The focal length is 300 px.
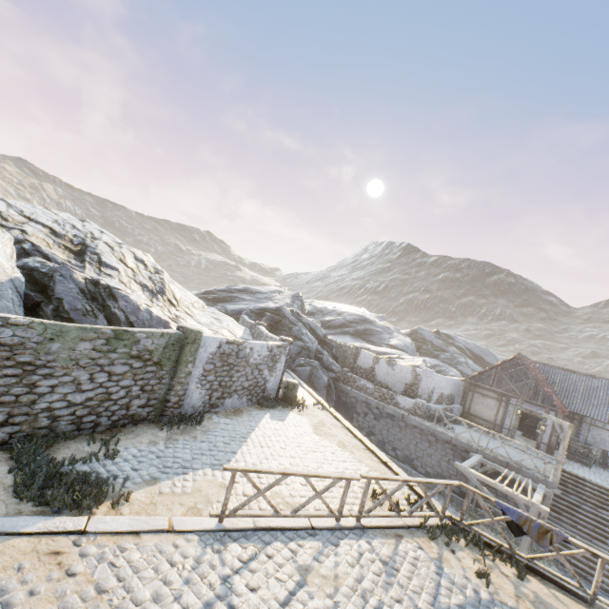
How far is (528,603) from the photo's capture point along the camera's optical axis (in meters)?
6.65

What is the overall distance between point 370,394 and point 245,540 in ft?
57.5

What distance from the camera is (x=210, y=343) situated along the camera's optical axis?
11.2 meters

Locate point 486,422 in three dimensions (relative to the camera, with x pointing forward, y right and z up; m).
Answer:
(22.31, 13.35, -8.68)

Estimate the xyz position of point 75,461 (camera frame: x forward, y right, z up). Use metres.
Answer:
(7.01, -5.27, -3.60)

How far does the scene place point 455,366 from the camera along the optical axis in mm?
37656

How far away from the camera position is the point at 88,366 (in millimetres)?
7988

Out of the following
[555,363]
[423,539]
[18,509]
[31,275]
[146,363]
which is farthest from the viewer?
[555,363]

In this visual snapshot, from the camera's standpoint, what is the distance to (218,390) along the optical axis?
473 inches

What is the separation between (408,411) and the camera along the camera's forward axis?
2048 cm

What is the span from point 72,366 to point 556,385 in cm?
3144

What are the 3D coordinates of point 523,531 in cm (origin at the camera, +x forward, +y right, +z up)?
(820, 590, -611)

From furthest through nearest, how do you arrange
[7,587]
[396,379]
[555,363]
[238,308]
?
[555,363] → [238,308] → [396,379] → [7,587]

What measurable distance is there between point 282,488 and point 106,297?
878 cm

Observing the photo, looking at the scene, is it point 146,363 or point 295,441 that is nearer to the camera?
point 146,363

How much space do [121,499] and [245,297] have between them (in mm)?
26458

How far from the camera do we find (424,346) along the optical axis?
136ft

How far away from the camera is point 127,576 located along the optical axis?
486cm

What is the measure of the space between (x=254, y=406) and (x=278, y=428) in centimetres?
211

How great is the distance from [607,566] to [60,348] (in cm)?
2313

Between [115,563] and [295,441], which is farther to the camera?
[295,441]

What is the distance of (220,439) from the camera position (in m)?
10.0

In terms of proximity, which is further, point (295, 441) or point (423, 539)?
point (295, 441)
